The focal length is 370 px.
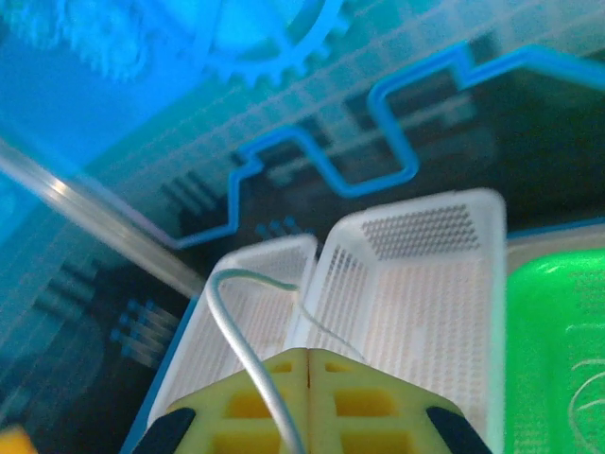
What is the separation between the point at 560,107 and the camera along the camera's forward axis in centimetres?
39.3

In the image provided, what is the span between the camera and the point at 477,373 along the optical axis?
1.451ft

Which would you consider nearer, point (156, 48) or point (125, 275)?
point (156, 48)

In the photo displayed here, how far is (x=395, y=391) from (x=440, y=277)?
52.2cm

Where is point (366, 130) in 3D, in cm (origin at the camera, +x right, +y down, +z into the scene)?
(8.1, -13.0, 48.2)

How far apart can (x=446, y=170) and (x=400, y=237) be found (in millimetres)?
134

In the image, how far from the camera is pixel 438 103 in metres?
0.43

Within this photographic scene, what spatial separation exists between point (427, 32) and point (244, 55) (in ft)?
0.69

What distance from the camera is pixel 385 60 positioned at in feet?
1.32

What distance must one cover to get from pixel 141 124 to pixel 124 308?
0.45 meters

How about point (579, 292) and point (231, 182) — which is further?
point (231, 182)

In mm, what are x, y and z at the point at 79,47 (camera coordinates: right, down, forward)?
(-303, -247, 495)

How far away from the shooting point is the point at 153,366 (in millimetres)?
858

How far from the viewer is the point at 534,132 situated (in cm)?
42.2

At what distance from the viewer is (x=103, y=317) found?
2.597ft

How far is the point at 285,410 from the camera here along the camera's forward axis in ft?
0.21

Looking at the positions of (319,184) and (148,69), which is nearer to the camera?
(148,69)
